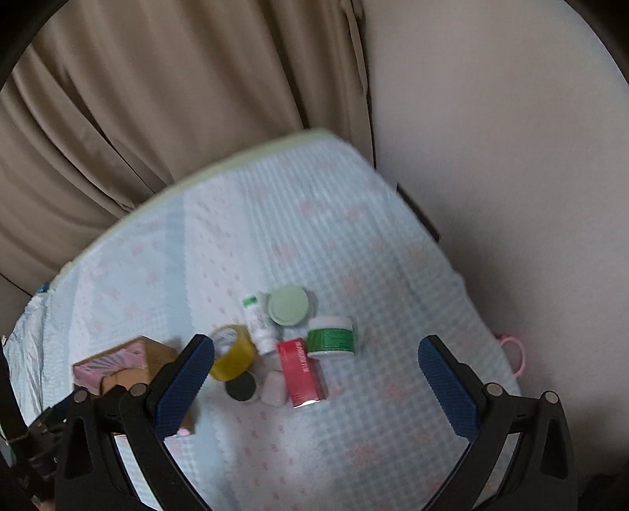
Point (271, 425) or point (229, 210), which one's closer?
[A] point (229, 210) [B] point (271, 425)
B
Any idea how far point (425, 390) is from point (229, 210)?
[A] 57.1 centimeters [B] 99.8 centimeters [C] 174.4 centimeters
A
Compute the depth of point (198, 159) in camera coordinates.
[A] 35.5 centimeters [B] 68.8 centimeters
B
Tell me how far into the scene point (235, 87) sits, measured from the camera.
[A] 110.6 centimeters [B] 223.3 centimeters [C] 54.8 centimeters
C
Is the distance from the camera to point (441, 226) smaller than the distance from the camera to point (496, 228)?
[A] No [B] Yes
A
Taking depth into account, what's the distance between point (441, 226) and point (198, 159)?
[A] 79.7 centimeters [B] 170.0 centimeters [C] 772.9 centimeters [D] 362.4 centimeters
A
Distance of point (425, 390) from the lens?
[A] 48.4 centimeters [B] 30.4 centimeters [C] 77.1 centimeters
B
